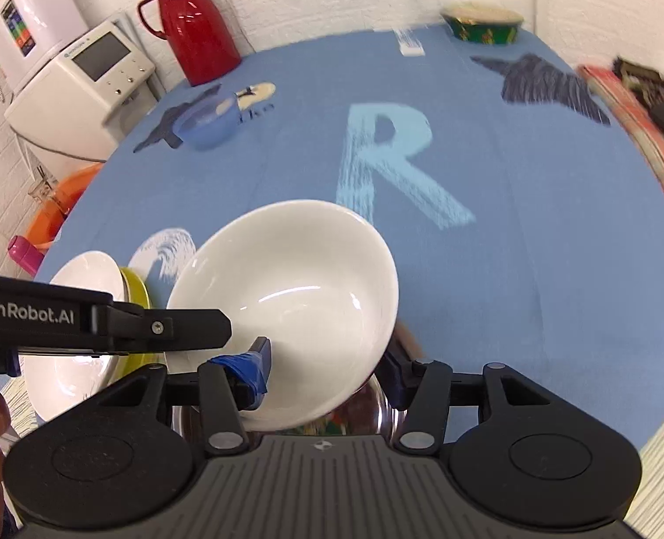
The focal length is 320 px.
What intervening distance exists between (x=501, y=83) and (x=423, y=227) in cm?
28.9

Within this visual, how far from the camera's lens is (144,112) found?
0.73m

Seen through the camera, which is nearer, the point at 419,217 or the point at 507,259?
the point at 507,259

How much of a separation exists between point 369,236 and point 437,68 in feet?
1.39

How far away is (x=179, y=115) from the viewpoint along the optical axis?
53.2cm

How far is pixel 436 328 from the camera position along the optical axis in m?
0.21

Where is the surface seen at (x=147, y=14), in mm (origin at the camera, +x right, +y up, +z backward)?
(-466, 651, -539)

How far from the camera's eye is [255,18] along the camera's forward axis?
0.58 metres

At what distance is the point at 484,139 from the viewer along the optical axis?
0.29 meters

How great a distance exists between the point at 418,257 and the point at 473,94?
26.3 cm

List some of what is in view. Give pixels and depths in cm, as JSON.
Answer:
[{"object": "red jug", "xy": [196, 28], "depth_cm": 51.5}]

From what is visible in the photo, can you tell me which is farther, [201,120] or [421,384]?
[201,120]

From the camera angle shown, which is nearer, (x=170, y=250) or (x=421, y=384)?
(x=421, y=384)

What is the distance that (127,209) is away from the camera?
38.8 cm

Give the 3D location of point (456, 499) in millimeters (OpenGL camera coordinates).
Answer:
(20, -37, -40)

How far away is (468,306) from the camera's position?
0.21 metres

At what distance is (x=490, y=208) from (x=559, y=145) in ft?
0.45

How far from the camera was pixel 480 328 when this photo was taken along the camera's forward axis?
198mm
